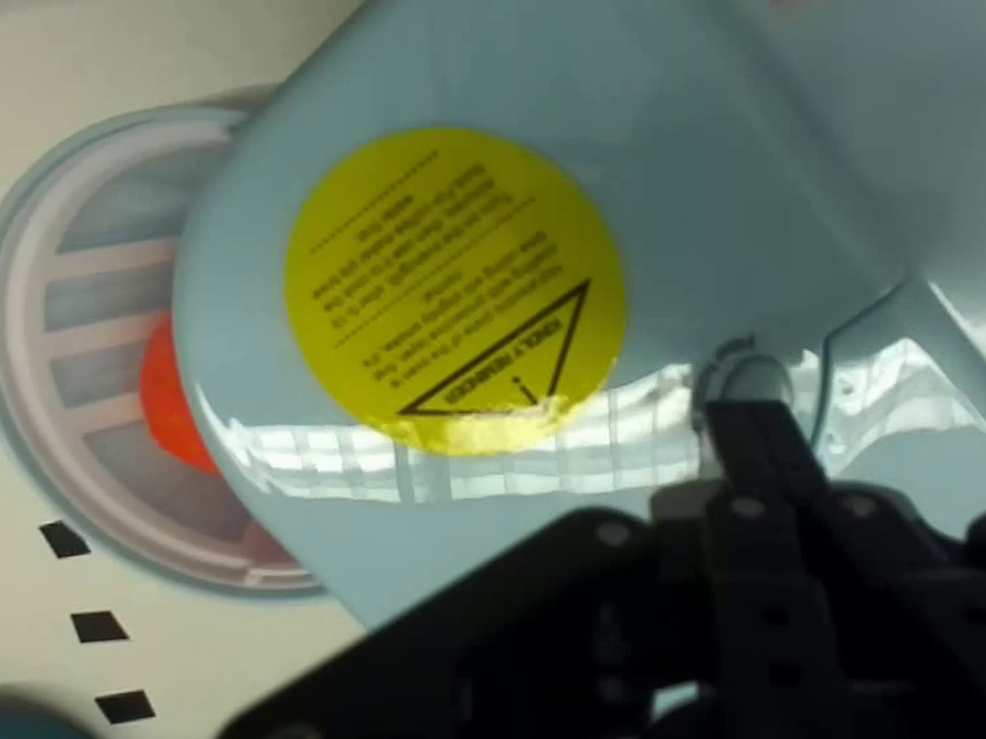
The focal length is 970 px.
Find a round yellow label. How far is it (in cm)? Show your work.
Pixel: (454, 264)
Opposite edges: (332, 168), (575, 411)
Size in the image = sqrt((575 - 332)**2 + (411 - 168)**2) = 344 px
Actual size ~ 6.4 cm
Depth = focal length * actual size / size in the image = 970 * 6.4 / 344 = 18.0 cm
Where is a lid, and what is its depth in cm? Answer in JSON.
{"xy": [77, 248], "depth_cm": 21.2}
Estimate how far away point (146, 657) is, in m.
0.499
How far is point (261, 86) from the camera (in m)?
0.383
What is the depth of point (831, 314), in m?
0.176
